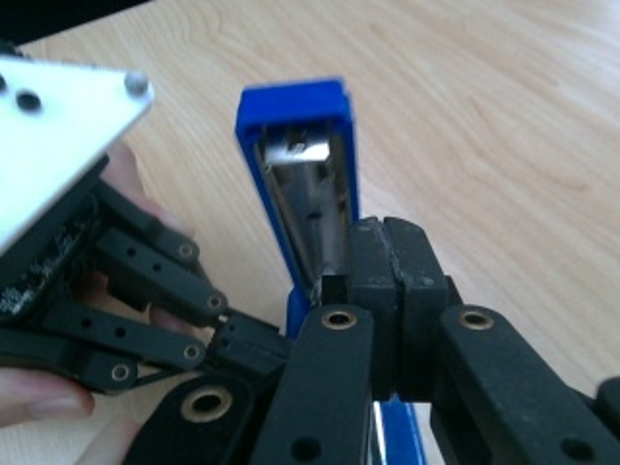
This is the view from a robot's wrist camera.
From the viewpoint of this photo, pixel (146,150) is 29.0 centimeters away.
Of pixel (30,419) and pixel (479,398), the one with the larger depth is pixel (30,419).
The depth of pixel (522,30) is 31.6 centimeters.
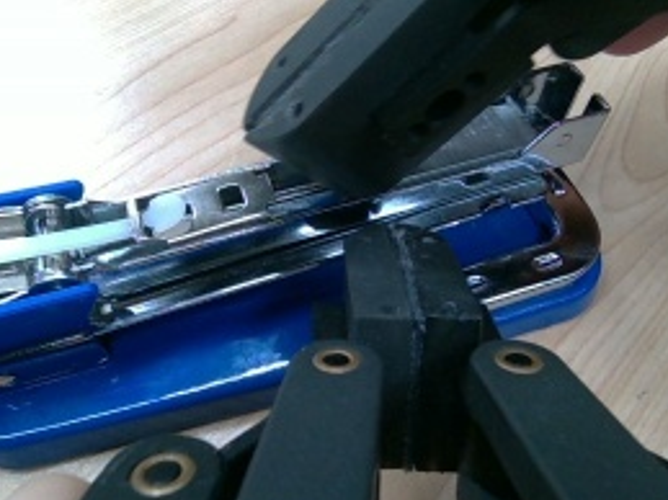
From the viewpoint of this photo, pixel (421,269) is 7.4 centimeters away.
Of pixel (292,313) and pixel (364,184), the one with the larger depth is pixel (292,313).
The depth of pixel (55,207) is 9.7 centimeters.
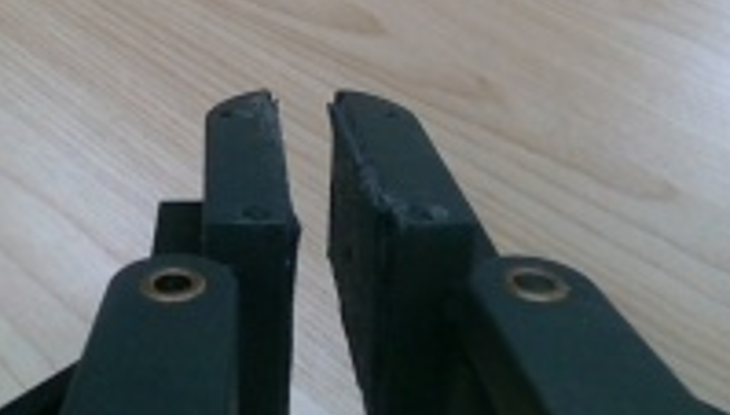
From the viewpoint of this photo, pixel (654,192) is 20.4 centimeters away.
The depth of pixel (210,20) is 21.5 centimeters.
